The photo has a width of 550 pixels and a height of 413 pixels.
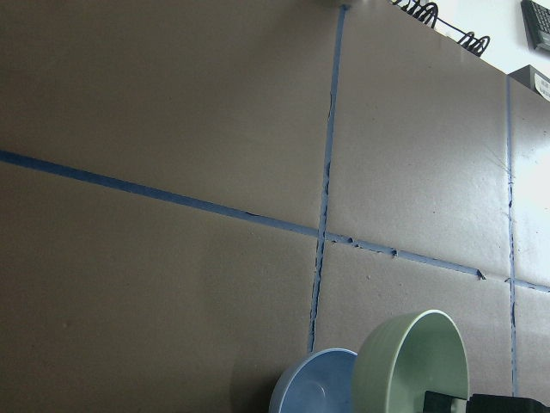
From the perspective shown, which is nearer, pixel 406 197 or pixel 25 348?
pixel 25 348

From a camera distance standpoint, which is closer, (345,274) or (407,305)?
(345,274)

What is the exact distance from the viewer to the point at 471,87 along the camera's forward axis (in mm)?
710

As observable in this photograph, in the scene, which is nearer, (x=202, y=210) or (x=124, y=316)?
(x=124, y=316)

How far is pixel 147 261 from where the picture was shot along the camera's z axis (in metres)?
0.394

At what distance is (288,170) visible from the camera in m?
0.493

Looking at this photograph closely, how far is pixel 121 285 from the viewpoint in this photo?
379 mm

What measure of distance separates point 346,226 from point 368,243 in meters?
0.041

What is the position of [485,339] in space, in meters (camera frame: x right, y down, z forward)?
(0.323, 0.201, 0.615)

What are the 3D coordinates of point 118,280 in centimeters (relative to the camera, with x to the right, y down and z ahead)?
(-14.9, 6.8, 37.8)

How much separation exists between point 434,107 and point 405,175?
14.6cm

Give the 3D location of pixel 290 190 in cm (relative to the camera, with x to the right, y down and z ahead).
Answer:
(1.8, -2.2, 48.9)

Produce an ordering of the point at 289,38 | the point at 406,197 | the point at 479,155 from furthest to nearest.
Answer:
the point at 479,155 → the point at 406,197 → the point at 289,38

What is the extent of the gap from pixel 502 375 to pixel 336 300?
33.9 cm

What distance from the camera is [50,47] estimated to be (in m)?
0.383

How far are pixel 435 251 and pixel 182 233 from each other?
38.1 centimetres

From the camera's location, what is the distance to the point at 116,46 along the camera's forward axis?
0.415 metres

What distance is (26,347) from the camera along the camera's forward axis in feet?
1.098

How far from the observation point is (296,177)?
1.629 feet

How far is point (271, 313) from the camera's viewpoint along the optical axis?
449 mm

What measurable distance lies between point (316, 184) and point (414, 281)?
20.4cm

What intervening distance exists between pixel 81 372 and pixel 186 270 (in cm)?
12.8

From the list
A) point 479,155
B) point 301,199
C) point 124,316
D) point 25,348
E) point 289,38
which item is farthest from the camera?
point 479,155
